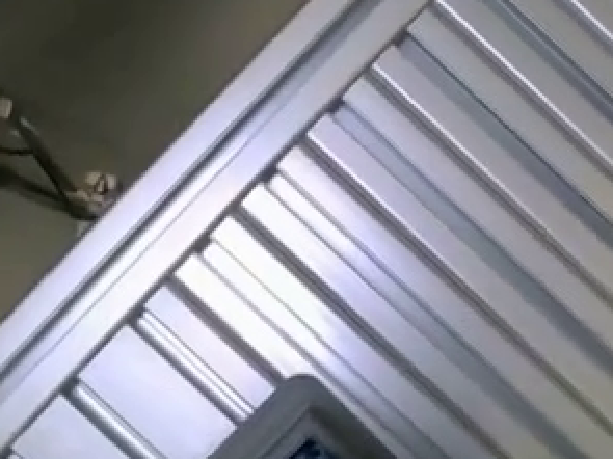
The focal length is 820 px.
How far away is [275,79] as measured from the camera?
349 millimetres

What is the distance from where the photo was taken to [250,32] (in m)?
1.228

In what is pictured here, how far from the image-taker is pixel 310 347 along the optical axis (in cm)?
33.5

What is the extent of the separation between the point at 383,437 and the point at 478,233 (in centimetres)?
9.3

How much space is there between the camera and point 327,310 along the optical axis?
0.337m

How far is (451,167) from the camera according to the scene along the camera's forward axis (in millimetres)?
344

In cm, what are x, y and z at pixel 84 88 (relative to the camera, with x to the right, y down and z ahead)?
(-31.9, -20.1, 122.0)

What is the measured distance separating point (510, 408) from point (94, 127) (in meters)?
0.989

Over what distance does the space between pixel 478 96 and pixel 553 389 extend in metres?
0.127

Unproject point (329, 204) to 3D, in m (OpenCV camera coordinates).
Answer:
(0.010, -0.010, 0.343)

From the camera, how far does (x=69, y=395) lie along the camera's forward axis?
0.335m

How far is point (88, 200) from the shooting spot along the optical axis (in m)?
0.754

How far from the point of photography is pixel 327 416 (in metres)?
0.320

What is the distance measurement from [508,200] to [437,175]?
1.24 inches

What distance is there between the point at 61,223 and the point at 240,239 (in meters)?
0.920

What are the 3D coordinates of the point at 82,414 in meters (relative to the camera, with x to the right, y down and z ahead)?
(-0.091, 0.076, 0.333)

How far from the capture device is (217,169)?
1.136 feet

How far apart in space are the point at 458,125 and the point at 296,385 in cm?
12.7
